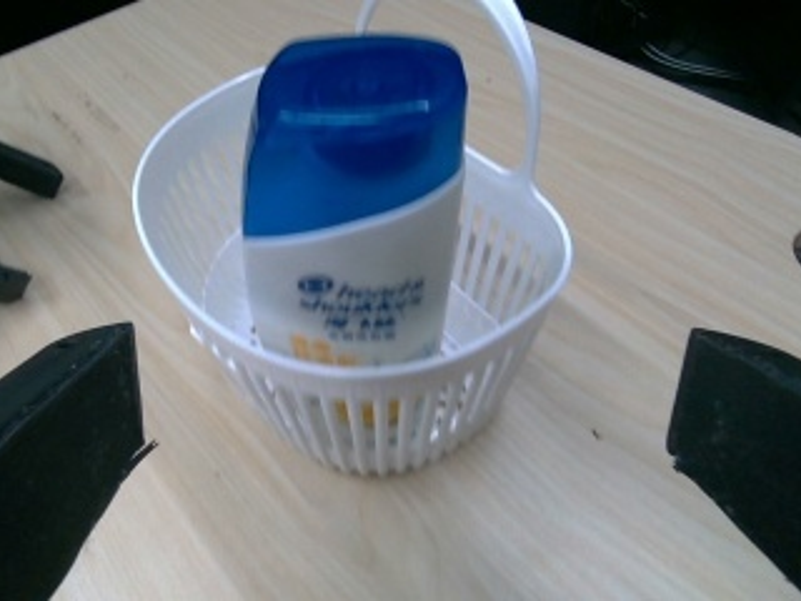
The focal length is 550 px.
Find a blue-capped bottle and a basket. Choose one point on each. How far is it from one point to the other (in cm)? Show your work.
Blue-capped bottle: pixel (356, 143), depth ~ 13.0 cm
Basket: pixel (381, 419), depth ~ 18.1 cm
Gap in the image plane ~ 7.7 cm
Depth gap = 18.1 - 13.0 = 5.1 cm
Total distance = sqrt(gap in the image plane**2 + depth gap**2) = sqrt(7.7**2 + 5.1**2) = 9.2 cm
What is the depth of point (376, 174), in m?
0.134
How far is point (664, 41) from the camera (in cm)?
147.9
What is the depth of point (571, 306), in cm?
27.1
